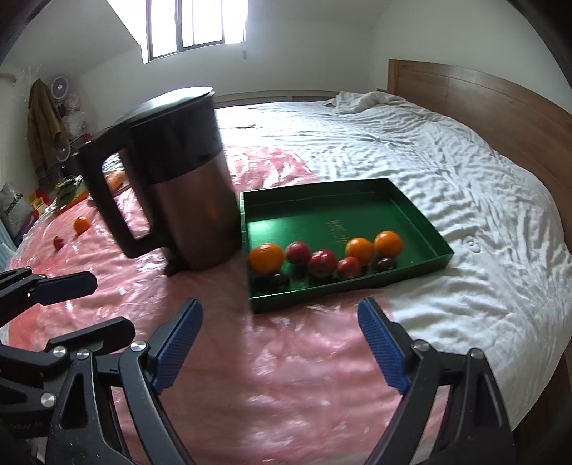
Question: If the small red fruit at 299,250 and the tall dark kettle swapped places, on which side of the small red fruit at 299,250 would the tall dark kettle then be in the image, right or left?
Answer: right

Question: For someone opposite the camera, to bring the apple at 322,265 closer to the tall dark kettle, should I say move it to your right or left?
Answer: right

